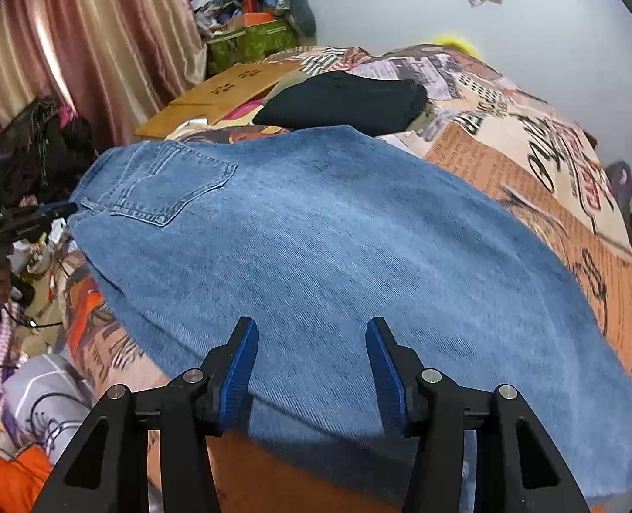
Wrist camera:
camera distance: the spot at pixel (288, 398) less than the spot at pixel (361, 79)?
A: No B: Yes
=> B
Estimate the extra distance from the camera to the spot at pixel (161, 177) compared with the spot at pixel (159, 316).
A: 17 centimeters B: 11 centimeters
=> B
what is distance of the spot at pixel (378, 449) to the camera
A: 15 centimeters B: 5 centimeters C: 26 centimeters D: 8 centimeters
=> D
Which is the closer of the two, the spot at pixel (479, 355) or the spot at pixel (494, 169)?
A: the spot at pixel (494, 169) B: the spot at pixel (479, 355)
=> B
